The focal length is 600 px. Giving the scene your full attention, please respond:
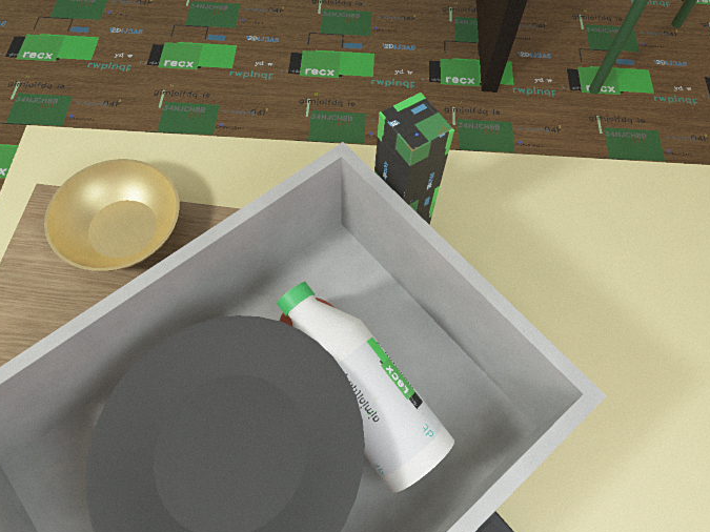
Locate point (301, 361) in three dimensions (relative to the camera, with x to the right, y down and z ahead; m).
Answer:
(-0.041, 0.073, 0.468)

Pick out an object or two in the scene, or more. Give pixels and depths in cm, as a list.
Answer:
- bowl (112, 215): 63.3 cm
- bottle (378, 392): 46.1 cm
- plate (226, 449): 45.4 cm
- box (413, 151): 45.7 cm

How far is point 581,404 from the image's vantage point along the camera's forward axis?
43.8cm

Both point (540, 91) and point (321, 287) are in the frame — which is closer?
point (321, 287)

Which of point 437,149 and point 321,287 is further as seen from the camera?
point 321,287

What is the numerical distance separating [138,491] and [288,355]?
144mm

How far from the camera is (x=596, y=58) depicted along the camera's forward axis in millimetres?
1620

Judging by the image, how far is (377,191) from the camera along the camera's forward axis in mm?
516

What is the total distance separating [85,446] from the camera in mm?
531

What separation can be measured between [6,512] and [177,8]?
1518 millimetres

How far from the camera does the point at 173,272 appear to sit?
48.3 cm

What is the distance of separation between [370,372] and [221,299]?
0.605 ft

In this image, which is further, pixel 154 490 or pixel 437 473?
pixel 437 473

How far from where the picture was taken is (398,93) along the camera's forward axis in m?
1.548

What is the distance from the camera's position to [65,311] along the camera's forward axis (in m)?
0.589

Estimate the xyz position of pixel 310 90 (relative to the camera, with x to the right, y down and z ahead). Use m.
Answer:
(-0.114, -0.452, 1.544)

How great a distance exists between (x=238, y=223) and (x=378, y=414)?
0.191 metres

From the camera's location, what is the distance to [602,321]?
23.52 inches
